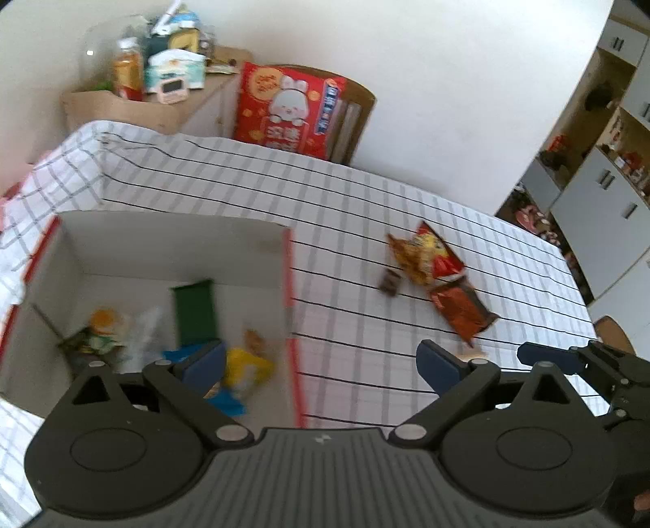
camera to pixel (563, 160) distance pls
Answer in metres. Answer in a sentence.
The z-distance from the camera to pixel (563, 160) is 1.686 metres.
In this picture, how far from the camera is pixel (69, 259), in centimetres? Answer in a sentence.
Pixel (69, 259) appears at a camera distance of 23.6 centimetres.
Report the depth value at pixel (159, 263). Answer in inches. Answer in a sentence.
Pixel (159, 263) appears at a camera distance of 11.0 inches.
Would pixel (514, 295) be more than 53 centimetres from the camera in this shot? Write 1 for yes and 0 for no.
0
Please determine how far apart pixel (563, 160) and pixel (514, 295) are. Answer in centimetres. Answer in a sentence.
The direct distance between pixel (563, 160) and pixel (514, 295) works out to 221.1 centimetres.
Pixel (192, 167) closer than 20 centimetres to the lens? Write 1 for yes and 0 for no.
0
